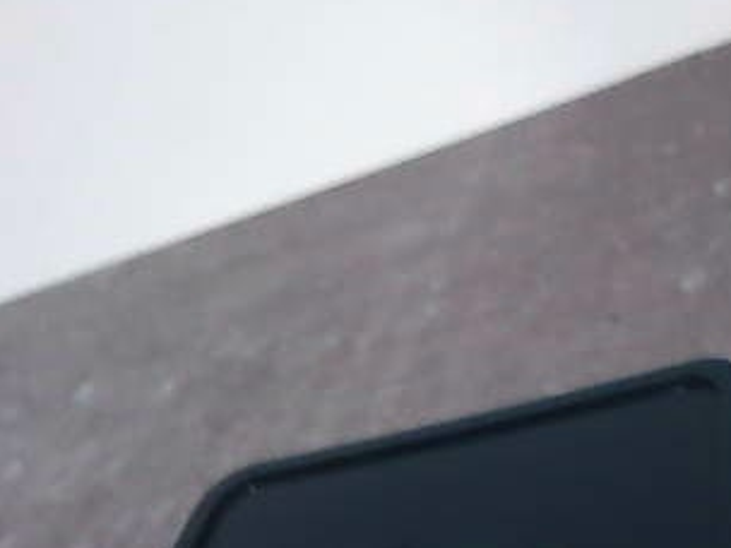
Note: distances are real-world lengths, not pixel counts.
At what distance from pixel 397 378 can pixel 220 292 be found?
250mm

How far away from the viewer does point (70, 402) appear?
72.3cm

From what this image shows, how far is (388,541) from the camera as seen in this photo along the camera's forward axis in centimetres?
43.1

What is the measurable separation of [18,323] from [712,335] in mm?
626

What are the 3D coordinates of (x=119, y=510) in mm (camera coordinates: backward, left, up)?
(-575, 125, -122)

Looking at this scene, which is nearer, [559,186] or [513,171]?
[559,186]

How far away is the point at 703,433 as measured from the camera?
1.289 ft

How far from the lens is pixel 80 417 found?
69.8cm

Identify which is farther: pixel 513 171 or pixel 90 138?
pixel 90 138

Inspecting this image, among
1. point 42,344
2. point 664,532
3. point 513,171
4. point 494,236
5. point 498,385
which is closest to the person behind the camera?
point 664,532

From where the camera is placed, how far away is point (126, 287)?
858mm

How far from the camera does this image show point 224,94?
0.820m

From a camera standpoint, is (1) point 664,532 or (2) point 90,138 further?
(2) point 90,138

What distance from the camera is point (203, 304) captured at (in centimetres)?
75.8

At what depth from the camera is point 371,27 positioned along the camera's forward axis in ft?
2.508

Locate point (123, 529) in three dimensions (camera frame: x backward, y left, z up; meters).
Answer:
(-0.555, 0.118, -0.127)

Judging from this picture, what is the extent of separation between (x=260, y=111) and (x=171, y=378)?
232 millimetres

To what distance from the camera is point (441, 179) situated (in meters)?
0.742

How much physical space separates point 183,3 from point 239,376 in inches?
11.46

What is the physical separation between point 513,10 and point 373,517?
40.9cm

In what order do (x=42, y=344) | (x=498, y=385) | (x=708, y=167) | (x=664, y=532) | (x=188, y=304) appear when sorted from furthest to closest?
1. (x=42, y=344)
2. (x=188, y=304)
3. (x=708, y=167)
4. (x=498, y=385)
5. (x=664, y=532)

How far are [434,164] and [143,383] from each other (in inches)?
9.69

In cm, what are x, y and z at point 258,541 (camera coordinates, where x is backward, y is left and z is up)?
(-47.8, 4.6, -11.6)
